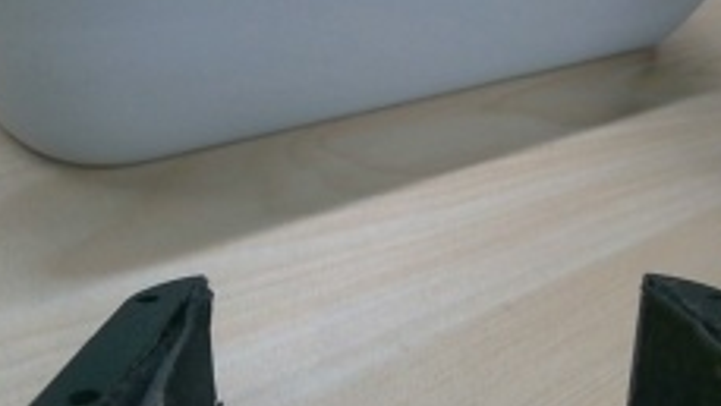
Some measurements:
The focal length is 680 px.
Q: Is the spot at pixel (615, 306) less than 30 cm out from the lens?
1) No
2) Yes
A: 2)
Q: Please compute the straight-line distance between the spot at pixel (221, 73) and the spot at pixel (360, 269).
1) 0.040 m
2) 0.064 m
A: 2)
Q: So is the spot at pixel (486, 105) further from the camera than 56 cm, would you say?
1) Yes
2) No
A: 2)
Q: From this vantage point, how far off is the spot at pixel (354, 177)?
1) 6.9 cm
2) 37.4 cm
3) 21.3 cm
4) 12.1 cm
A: 3)
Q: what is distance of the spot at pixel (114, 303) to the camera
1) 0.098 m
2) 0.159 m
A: 2)
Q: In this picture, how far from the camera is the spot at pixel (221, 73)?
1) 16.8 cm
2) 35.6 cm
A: 1)
